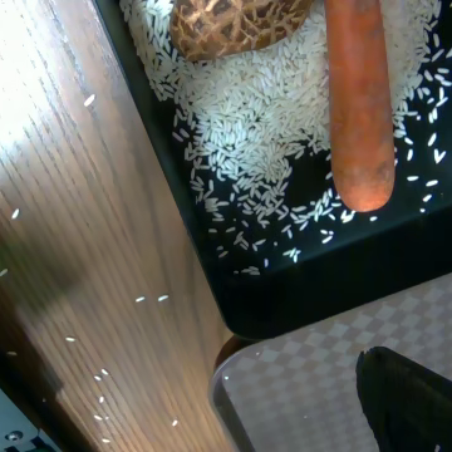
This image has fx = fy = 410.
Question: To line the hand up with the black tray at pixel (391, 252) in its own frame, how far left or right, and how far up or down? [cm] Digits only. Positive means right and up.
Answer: +13.5, -4.9

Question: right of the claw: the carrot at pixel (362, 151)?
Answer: yep

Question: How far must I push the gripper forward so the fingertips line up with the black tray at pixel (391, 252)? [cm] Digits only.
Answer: 14.1

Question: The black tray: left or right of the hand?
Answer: right

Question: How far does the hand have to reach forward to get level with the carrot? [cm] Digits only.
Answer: 11.4

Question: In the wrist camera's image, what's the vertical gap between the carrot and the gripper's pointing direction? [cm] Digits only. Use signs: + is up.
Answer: +2.1

